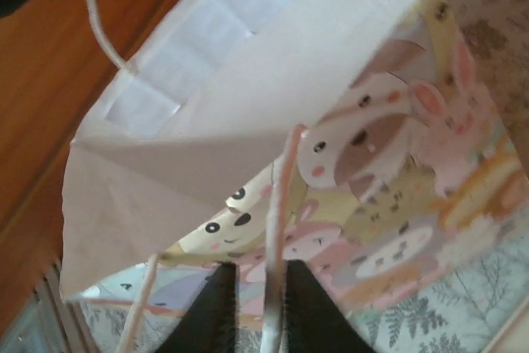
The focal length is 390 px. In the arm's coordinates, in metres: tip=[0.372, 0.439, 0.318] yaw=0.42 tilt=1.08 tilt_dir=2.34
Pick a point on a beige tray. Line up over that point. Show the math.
Beige tray: pixel (519, 349)
Going straight down, the gripper lands at: (455, 336)
Offset right in the image ≈ 0.042 m
Offset up in the image ≈ -0.011 m
Image right, in the arm's axes = (cos(yaw), sin(yaw)) = (cos(0.42), sin(0.42)) = (0.913, 0.408)
Image up, in the arm's axes = (-sin(yaw), cos(yaw)) = (-0.408, 0.913)
Move = offset right * image right + offset up * image up = 0.042 * (0.913, 0.408) + (-0.011) * (-0.408, 0.913) = (0.043, 0.007) m
New position = tip + move = (0.372, 0.439) + (0.043, 0.007) = (0.415, 0.446) m
Distance to move = sqrt(0.043^2 + 0.007^2) = 0.044 m
Lined up already (within 0.02 m)? 0.044 >= 0.02, so no
